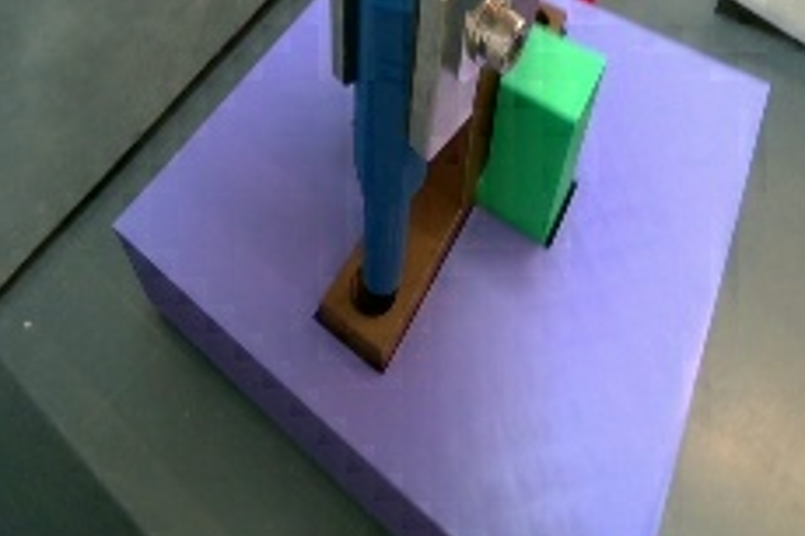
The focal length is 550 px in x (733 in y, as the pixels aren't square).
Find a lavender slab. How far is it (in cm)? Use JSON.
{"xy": [526, 432], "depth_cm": 19.6}
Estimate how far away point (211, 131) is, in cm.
27.4
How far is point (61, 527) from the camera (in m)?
0.192
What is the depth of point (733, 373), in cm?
25.8
